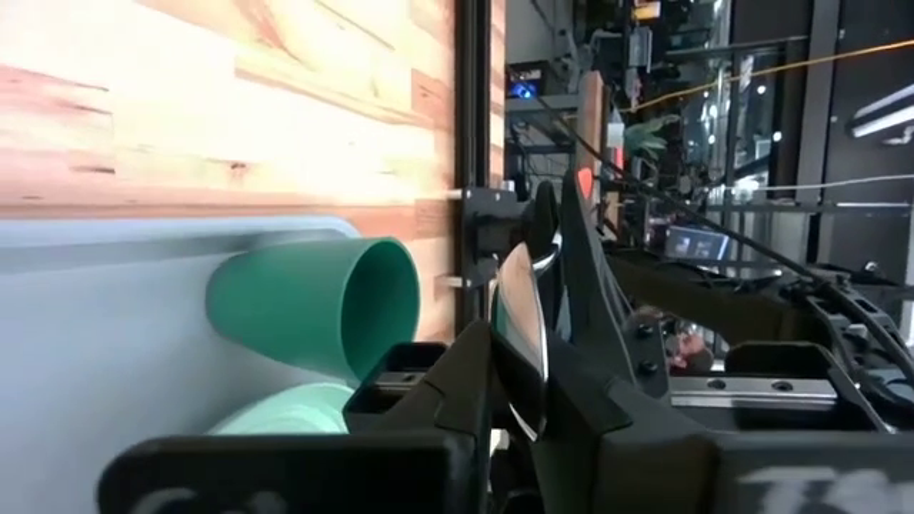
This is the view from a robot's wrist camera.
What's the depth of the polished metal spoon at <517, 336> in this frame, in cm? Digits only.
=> 8.7
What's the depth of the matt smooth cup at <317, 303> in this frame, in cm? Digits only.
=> 22.8
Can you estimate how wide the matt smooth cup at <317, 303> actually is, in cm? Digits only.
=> 7.0
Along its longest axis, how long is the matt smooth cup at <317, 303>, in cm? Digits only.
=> 12.1
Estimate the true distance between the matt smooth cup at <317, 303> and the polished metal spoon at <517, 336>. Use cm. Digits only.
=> 16.3
